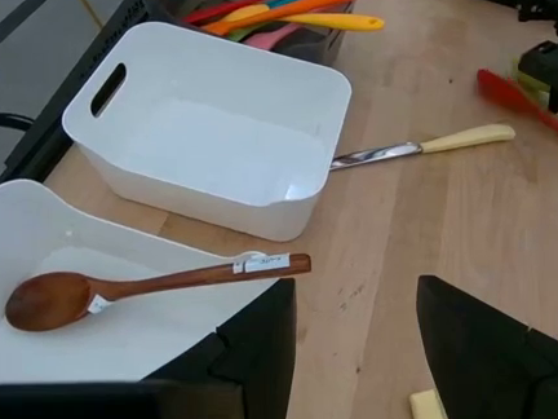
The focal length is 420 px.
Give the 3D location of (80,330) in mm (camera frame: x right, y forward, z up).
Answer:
(-141, 308, -87)

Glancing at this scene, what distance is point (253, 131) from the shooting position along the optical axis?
414mm

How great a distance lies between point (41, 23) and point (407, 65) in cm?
175.6

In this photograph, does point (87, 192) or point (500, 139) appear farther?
point (500, 139)

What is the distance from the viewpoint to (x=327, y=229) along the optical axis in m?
0.363

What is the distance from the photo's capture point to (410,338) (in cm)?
31.5

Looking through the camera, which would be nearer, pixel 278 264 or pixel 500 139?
pixel 278 264

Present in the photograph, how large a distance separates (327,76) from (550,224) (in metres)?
0.253

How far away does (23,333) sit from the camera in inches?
12.03

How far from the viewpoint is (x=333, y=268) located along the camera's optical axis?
34.4 cm

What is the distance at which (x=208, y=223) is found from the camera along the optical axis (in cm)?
36.0

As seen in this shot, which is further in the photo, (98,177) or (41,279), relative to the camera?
(98,177)

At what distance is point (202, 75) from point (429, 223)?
249 mm

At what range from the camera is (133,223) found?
35.7 centimetres

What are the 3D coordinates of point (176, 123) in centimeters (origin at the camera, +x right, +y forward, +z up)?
(-9.8, 41.3, 8.2)

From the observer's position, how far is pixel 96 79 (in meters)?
0.335

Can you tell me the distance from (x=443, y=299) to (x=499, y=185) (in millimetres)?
365
